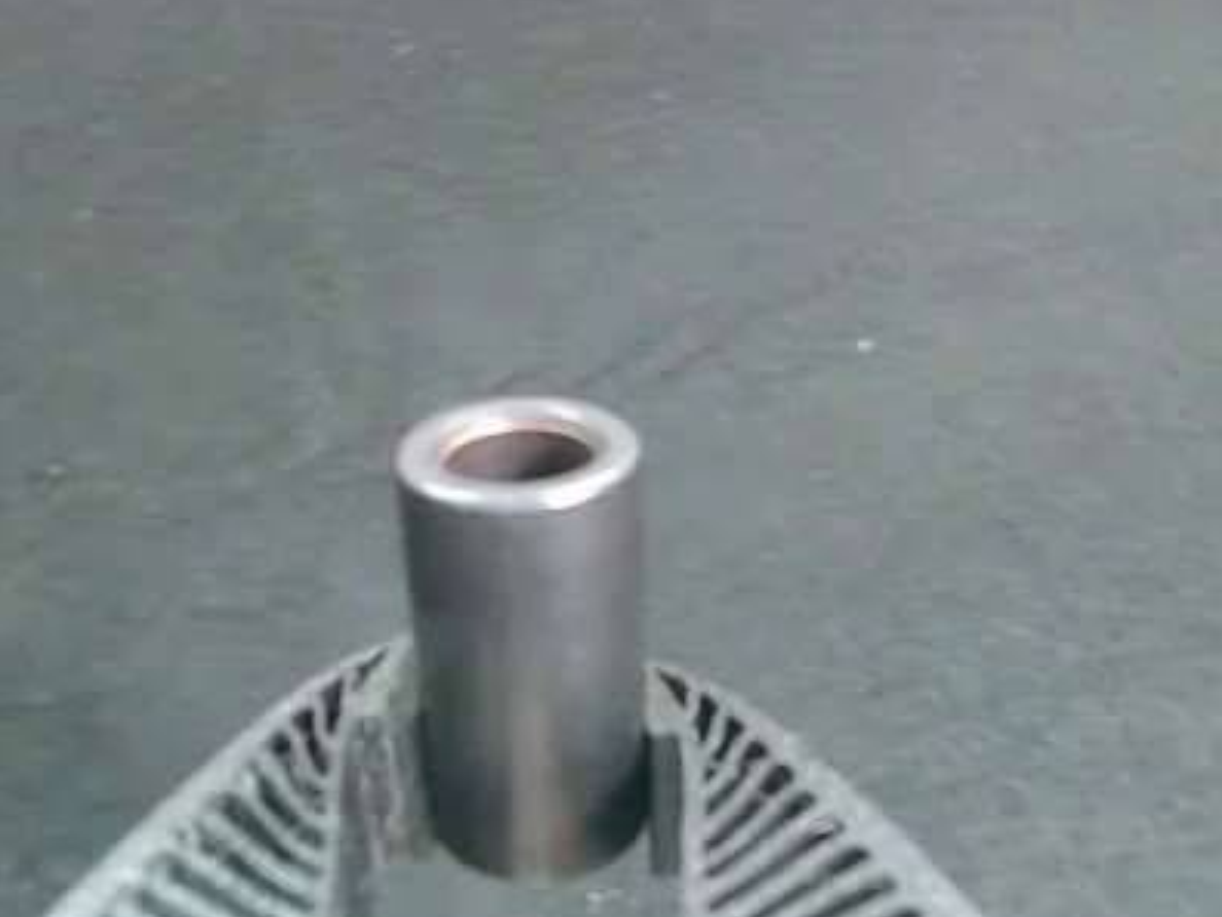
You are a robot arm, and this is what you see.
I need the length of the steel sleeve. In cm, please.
4.2 cm
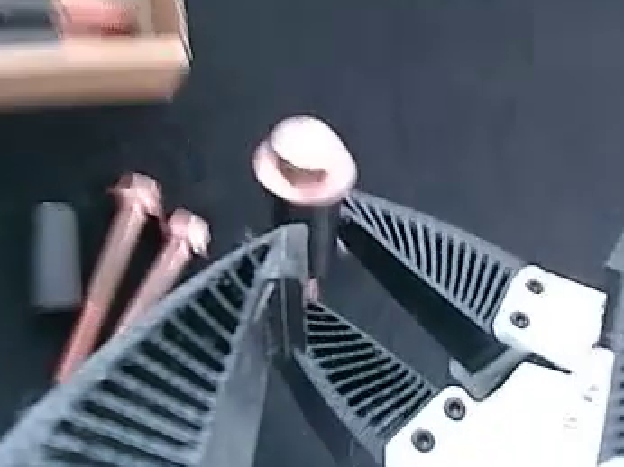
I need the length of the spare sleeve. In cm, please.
4.0 cm
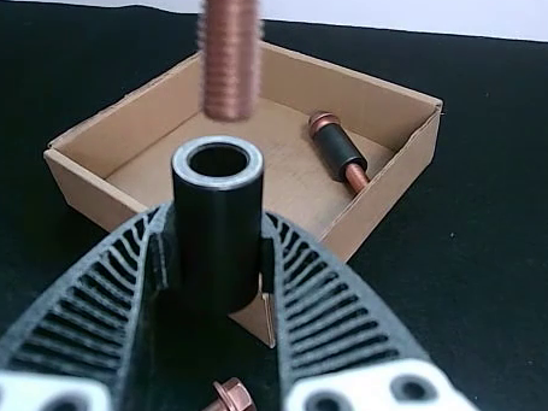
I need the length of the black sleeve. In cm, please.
4.2 cm
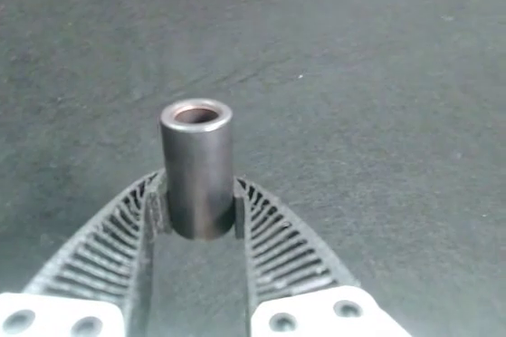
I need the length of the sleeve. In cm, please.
4.1 cm
